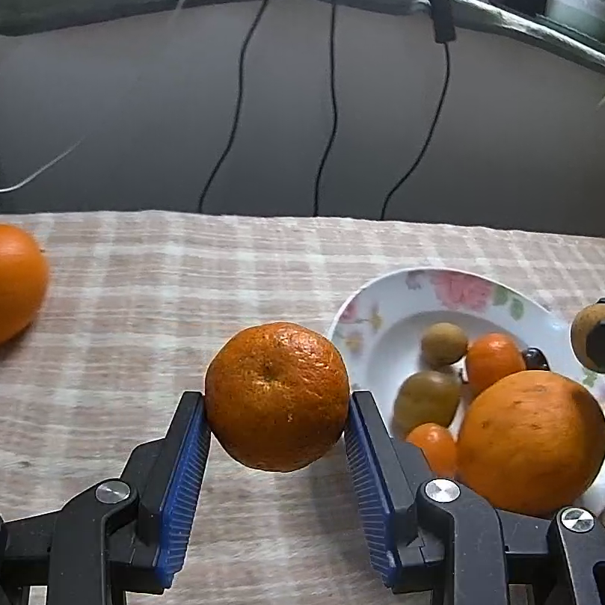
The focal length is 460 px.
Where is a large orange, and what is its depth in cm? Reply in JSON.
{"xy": [276, 388], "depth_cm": 10.5}
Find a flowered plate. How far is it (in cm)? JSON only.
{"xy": [380, 324], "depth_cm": 24.8}
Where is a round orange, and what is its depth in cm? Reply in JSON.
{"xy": [533, 435], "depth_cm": 15.6}
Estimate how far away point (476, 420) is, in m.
0.182
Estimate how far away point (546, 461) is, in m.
0.148
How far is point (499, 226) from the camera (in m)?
0.562
